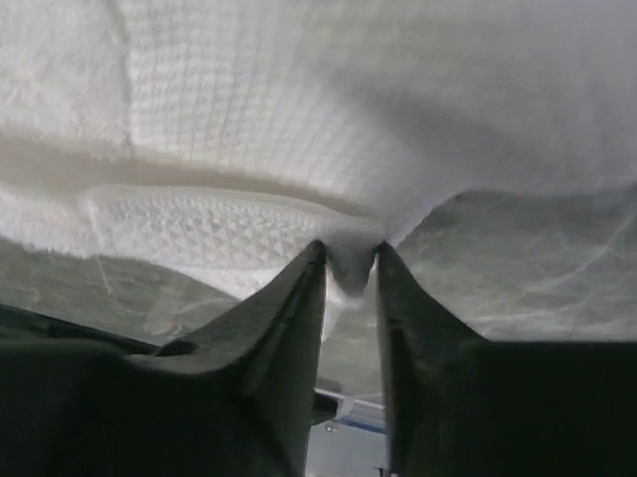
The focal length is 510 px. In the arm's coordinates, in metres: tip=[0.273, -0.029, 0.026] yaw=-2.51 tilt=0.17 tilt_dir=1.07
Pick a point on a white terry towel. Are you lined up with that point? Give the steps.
White terry towel: at (206, 78)
Where the gripper would land: (349, 254)
Error right in the image ≈ -0.033 m
Error up in the image ≈ 0.055 m
Image right, in the arm's axes = (cos(yaw), sin(yaw)) = (cos(-2.51), sin(-2.51)) = (-0.807, -0.590)
Image up, in the arm's axes = (-sin(yaw), cos(yaw)) = (0.590, -0.807)
Move = error right × image right + error up × image up = -0.033 × (-0.807, -0.590) + 0.055 × (0.590, -0.807) = (0.059, -0.025) m
Goal = tip + move = (0.273, -0.029) + (0.059, -0.025) = (0.332, -0.054) m
Length of the move = √(0.059² + (-0.025)²) = 0.064 m
Lined up (within 0.02 m)? 0.064 ≥ 0.02, so no
